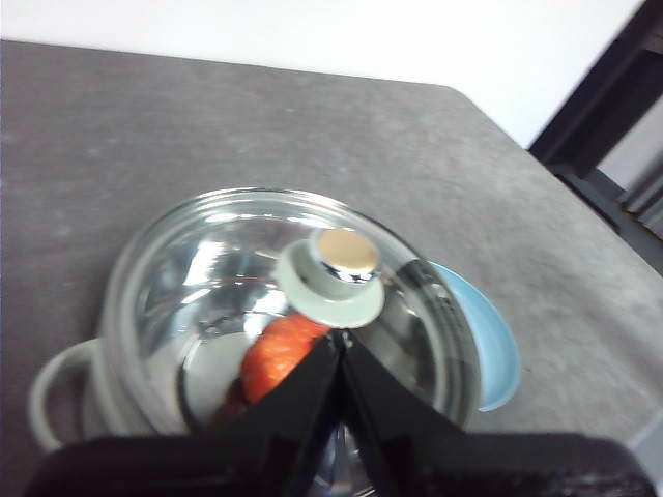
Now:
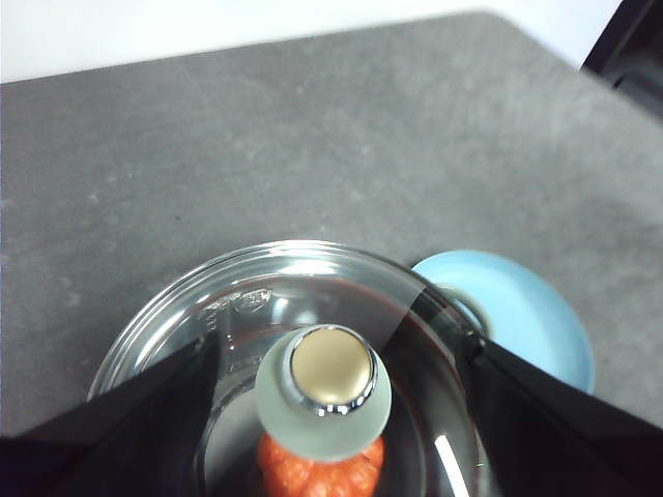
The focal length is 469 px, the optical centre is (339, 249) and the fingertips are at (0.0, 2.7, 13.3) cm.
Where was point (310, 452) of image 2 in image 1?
[317, 315]
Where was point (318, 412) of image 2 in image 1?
[332, 275]
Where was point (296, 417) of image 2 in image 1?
[310, 292]
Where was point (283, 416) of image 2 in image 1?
[300, 291]
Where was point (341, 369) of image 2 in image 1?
[352, 254]
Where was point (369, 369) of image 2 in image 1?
[373, 260]
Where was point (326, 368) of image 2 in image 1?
[342, 251]
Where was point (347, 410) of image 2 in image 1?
[353, 280]
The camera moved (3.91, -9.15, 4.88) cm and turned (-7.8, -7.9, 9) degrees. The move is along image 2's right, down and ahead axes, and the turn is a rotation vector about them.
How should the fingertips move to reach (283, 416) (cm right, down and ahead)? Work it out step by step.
Same point in image 1: (300, 291)
Lens distortion: small
With the camera's turn undone = (300, 291) rotated by (7.8, 7.9, -9) degrees = (367, 228)
Shift in y = 228 - 416 = -188 px
Pixels from centre = 228 - 249 = -21 px
Depth = (focal length · move down - pixels from centre · move ahead) / shift = (469 · (-9.15) - (-21) · 4.88) / (-188) = (-4291.35 - (-102.48)) / (-188) = -4188.87 / (-188) = 22.3 cm
Right of the camera = (x - centre x) · depth / focal length = (283 - 339) · 22.3 / 469 = -2.7 cm
Down from the camera = (y - centre y) · depth / focal length = (416 - 249) · 22.3 / 469 = 7.9 cm
From the fingertips = (right, down, depth) - fingertips = (-2.7, 7.9, 22.3) - (0.0, 2.7, 13.3) = (-2.7, 5.2, 9.0) cm
Between the fingers? no
